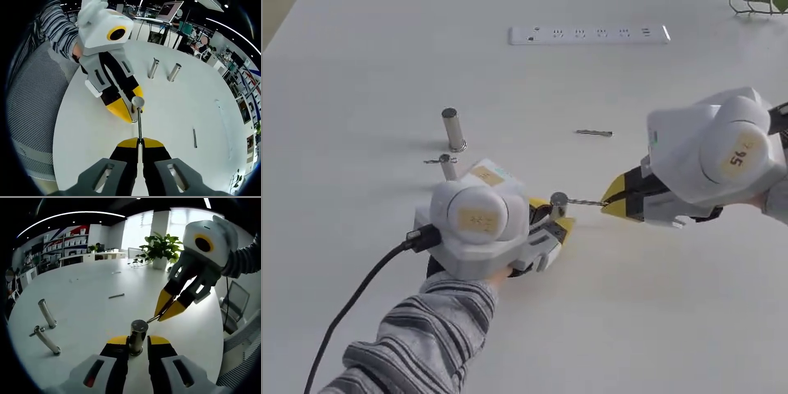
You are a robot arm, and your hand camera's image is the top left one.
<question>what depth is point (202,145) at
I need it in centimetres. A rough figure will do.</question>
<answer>16 cm</answer>
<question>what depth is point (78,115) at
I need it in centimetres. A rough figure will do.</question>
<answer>16 cm</answer>
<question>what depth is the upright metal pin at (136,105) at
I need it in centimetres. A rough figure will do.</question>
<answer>12 cm</answer>
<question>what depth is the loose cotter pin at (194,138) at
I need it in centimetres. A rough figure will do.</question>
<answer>17 cm</answer>
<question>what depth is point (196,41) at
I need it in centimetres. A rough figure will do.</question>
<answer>154 cm</answer>
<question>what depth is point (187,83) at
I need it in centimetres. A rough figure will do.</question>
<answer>29 cm</answer>
